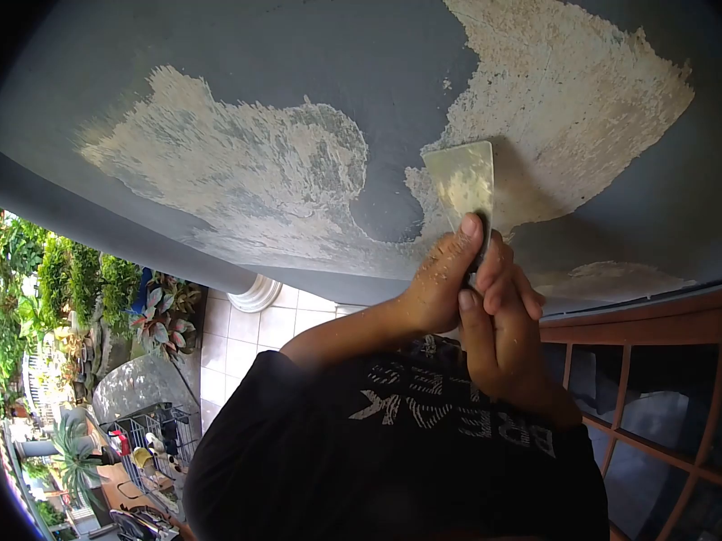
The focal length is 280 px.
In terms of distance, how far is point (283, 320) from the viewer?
6.420 feet

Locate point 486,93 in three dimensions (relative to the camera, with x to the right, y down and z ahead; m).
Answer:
(0.067, -0.100, 0.120)

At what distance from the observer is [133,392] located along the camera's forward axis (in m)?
1.624

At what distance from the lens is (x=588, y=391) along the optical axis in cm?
111.3

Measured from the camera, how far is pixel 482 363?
0.188m

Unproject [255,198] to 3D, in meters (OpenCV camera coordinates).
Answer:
(-0.129, -0.087, 0.312)

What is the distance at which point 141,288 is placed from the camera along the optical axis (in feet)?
4.891

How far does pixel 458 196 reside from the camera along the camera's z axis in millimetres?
182

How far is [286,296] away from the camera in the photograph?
1920mm

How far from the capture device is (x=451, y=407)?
21.1 cm

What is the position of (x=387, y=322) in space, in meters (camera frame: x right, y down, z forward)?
(0.025, 0.048, 0.255)

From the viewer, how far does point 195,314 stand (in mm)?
1891
